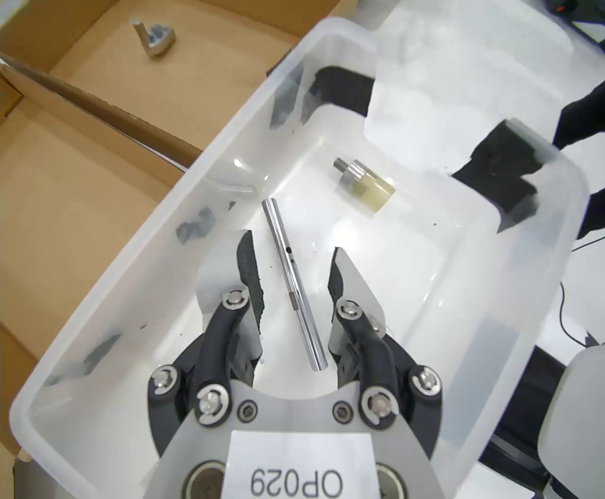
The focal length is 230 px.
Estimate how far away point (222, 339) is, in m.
0.07
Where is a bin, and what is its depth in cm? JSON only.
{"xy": [341, 28], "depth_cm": 14.0}
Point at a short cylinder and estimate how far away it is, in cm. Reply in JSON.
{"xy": [366, 185], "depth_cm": 20.2}
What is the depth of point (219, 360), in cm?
6.8
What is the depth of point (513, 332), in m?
0.20
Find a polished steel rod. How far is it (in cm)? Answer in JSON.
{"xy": [293, 284], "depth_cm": 19.7}
